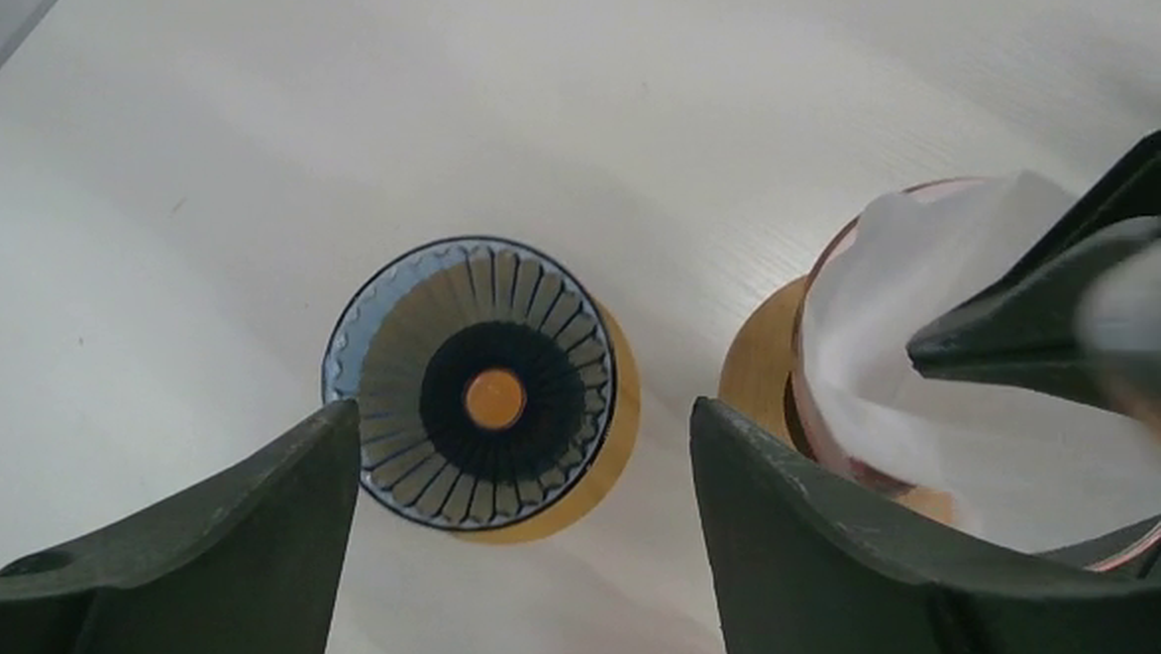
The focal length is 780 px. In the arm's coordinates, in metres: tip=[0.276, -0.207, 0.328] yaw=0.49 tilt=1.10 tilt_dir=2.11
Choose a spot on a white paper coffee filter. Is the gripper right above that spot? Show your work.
White paper coffee filter: pixel (1045, 474)
Going straight down, the gripper lands at: (583, 469)
Gap right in the picture ≈ 0.136 m
Gap up in the picture ≈ -0.010 m
Picture right, in the arm's axes = (cos(yaw), sin(yaw)) = (cos(0.49), sin(0.49)) = (0.882, 0.471)
Picture up, in the arm's axes = (-sin(yaw), cos(yaw)) = (-0.471, 0.882)
Move = gap right * picture right + gap up * picture up = 0.136 * (0.882, 0.471) + (-0.010) * (-0.471, 0.882) = (0.125, 0.055) m
New position = tip + move = (0.276, -0.207) + (0.125, 0.055) = (0.401, -0.152) m
Distance to move = sqrt(0.125^2 + 0.055^2) = 0.137 m
Lined up (within 0.02 m)? 0.137 >= 0.02, so no
